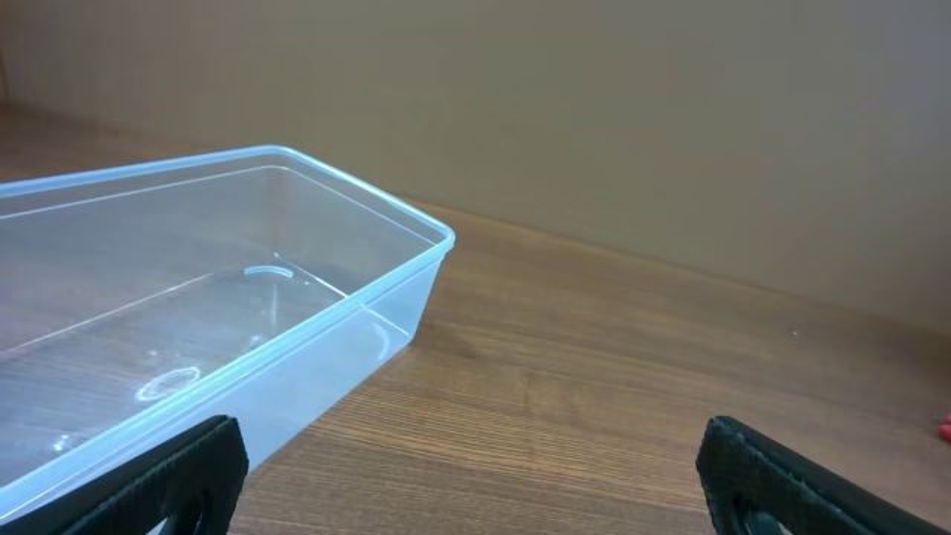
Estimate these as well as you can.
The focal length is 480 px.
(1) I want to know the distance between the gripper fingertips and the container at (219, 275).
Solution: 14.1 inches
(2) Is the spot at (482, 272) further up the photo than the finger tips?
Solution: yes
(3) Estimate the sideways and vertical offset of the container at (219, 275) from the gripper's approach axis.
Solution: left by 8.2 inches / down by 4.0 inches
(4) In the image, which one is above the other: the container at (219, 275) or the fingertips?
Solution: the container at (219, 275)
